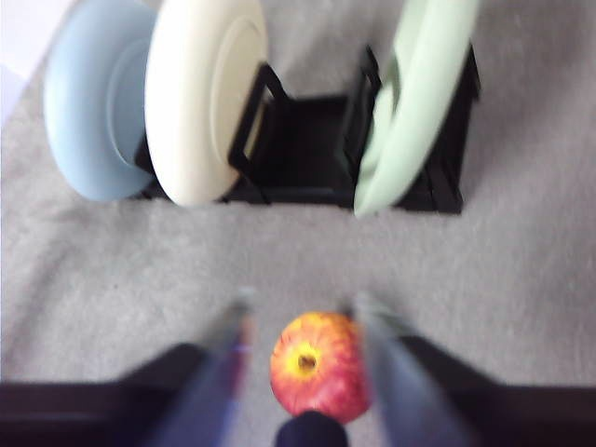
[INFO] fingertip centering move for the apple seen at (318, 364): Right by 0 inches, down by 4 inches.
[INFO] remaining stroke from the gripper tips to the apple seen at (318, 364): 4 inches.
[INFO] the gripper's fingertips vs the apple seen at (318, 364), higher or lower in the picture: Higher.
